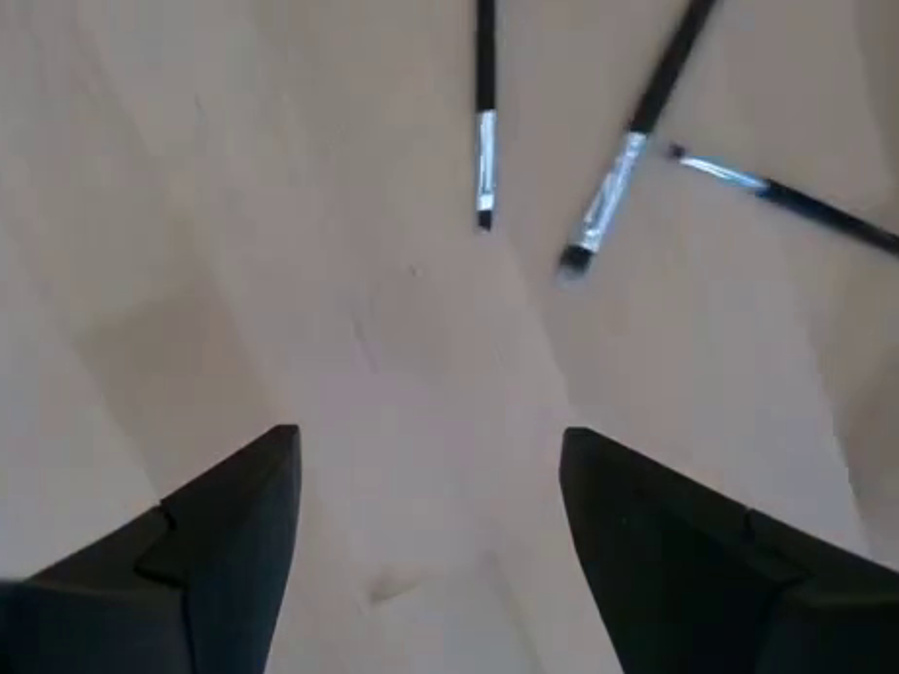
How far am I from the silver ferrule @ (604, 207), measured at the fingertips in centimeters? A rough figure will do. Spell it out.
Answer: Fourteen centimetres
